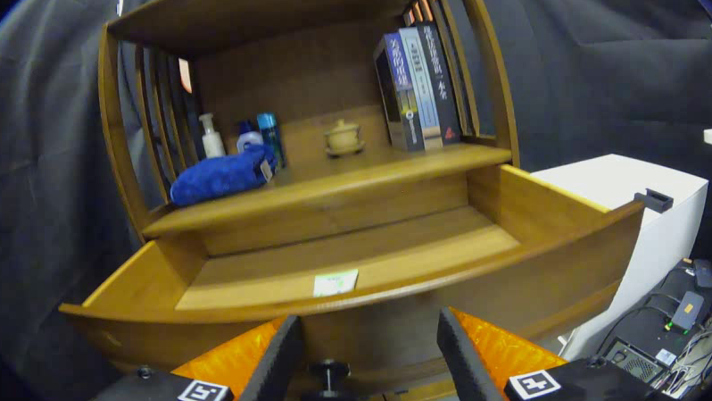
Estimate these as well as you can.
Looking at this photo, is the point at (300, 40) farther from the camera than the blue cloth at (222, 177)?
yes

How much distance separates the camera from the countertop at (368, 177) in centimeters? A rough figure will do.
37 cm

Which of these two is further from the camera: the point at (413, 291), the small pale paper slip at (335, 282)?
the small pale paper slip at (335, 282)

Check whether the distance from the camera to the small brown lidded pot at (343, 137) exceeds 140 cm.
no

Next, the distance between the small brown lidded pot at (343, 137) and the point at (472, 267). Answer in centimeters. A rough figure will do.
49 cm

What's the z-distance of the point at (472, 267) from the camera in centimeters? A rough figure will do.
14 cm

